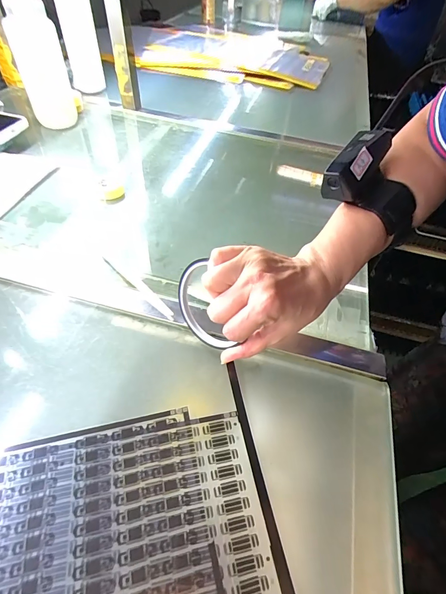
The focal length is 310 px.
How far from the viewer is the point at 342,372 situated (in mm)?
307

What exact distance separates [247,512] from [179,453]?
0.221 ft

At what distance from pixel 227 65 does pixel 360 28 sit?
1.316 metres

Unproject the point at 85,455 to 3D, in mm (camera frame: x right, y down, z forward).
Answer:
(-107, 125, 235)

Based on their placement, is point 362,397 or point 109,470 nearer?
point 109,470

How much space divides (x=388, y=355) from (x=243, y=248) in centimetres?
121.5

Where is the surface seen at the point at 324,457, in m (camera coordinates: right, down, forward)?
(0.099, 0.157, 0.286)

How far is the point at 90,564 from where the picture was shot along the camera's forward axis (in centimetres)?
19.0

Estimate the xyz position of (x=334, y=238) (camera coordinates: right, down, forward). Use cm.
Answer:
(10.0, -5.1, 28.4)

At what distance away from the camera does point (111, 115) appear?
71.0cm

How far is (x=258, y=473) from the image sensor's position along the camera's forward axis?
0.236 metres

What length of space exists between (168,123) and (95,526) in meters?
0.715

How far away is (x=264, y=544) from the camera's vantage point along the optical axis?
7.97 inches

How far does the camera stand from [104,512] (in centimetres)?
21.0

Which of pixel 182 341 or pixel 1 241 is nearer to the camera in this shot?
pixel 182 341

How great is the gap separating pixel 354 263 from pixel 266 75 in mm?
913

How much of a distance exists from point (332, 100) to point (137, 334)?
1.116 metres

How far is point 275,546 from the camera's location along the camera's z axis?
0.673 feet

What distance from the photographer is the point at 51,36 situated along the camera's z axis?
0.600 metres

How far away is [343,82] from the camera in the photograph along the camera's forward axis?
108.8 centimetres

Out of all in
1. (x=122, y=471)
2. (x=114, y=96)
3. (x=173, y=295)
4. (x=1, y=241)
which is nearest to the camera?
(x=122, y=471)

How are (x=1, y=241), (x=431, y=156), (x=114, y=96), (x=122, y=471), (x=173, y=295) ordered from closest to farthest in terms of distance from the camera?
1. (x=122, y=471)
2. (x=431, y=156)
3. (x=173, y=295)
4. (x=1, y=241)
5. (x=114, y=96)

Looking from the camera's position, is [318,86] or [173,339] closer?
[173,339]
